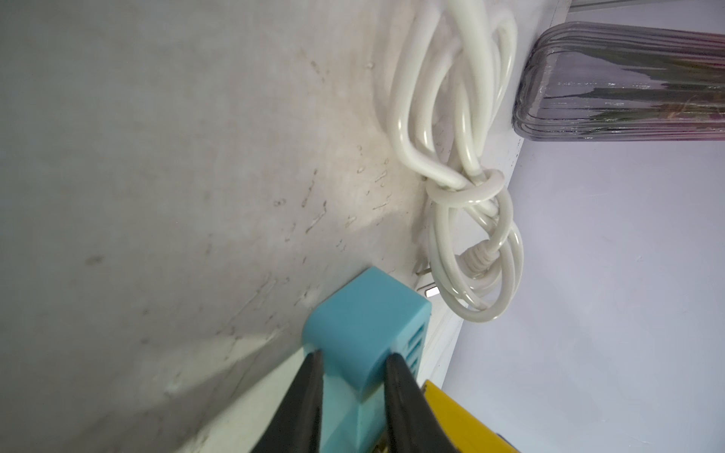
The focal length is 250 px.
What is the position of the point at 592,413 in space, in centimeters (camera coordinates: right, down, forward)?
(39.1, 29.5, 42.0)

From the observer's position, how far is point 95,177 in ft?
0.14

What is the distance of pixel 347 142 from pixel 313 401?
0.07 metres

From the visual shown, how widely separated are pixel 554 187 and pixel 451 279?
0.37m

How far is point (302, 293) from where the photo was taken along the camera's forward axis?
0.09m

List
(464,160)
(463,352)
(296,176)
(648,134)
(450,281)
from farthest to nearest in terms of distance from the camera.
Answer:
(463,352), (648,134), (450,281), (464,160), (296,176)

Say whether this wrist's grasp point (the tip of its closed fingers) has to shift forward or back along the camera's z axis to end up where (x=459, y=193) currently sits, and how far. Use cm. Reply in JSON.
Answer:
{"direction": "forward", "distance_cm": 3.0}

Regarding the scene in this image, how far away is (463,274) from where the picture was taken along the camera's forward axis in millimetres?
167

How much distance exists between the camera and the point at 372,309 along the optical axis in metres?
0.10

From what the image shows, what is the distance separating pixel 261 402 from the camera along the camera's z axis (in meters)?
0.09

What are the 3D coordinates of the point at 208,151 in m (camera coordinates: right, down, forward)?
(-0.031, -0.014, 0.054)

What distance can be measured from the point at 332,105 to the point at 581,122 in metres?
0.30

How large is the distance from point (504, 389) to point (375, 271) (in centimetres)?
54.3

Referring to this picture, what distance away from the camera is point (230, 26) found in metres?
0.05

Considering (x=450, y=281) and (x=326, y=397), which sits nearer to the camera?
(x=326, y=397)

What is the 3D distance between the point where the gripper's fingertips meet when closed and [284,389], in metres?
0.03

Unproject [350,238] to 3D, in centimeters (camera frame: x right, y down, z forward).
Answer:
(-0.3, 0.6, 10.6)

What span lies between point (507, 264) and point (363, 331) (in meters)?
0.13

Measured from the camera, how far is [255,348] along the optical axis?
3.27 inches

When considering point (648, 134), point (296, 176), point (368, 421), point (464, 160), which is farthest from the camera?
point (648, 134)

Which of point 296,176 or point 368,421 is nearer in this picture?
point 296,176

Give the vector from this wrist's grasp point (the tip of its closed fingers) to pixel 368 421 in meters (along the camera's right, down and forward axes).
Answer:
(0.004, 0.020, 0.001)

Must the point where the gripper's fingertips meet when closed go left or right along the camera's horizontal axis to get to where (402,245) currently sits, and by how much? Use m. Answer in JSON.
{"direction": "right", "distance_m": 0.026}

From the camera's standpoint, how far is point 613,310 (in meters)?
0.39

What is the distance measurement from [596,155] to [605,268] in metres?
0.16

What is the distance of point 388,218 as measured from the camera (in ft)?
0.41

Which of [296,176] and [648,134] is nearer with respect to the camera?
[296,176]
